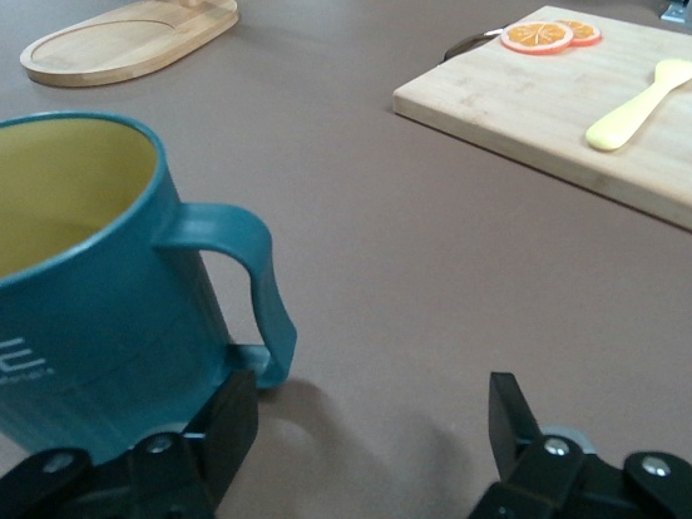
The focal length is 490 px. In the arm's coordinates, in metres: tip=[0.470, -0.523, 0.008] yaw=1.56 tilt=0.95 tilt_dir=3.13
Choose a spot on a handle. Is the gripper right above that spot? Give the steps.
Handle: pixel (255, 281)
Going straight down, the gripper lands at: (374, 430)
Gap right in the picture ~ -0.032 m
Gap up in the picture ~ 0.013 m
Picture right, in the arm's axes = (cos(yaw), sin(yaw)) = (cos(1.56), sin(1.56)) = (0.011, 1.000)
Picture up, in the arm's axes = (-sin(yaw), cos(yaw)) = (-1.000, 0.011)
Move = gap right * picture right + gap up * picture up = -0.032 * (0.011, 1.000) + 0.013 * (-1.000, 0.011) = (-0.013, -0.032) m
New position = tip + move = (0.470, -0.523) + (-0.013, -0.032) = (0.457, -0.555) m
Distance to move = sqrt((-0.013)**2 + (-0.032)**2) = 0.035 m
Lined up (within 0.02 m)? 0.035 >= 0.02, so no
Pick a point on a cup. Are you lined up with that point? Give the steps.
Cup: pixel (87, 281)
Going straight down, the gripper lands at: (374, 430)
Gap right in the picture ~ -0.065 m
Gap up in the picture ~ -0.005 m (as if seen from straight overhead; perspective puts the point's pixel above the landing spot)
Picture right, in the arm's axes = (cos(yaw), sin(yaw)) = (cos(1.56), sin(1.56)) = (0.011, 1.000)
Picture up, in the arm's axes = (-sin(yaw), cos(yaw)) = (-1.000, 0.011)
Move = gap right * picture right + gap up * picture up = -0.065 * (0.011, 1.000) + (-0.005) * (-1.000, 0.011) = (0.004, -0.065) m
New position = tip + move = (0.470, -0.523) + (0.004, -0.065) = (0.474, -0.588) m
Distance to move = sqrt(0.004**2 + (-0.065)**2) = 0.065 m
Lined up (within 0.02 m)? 0.065 >= 0.02, so no
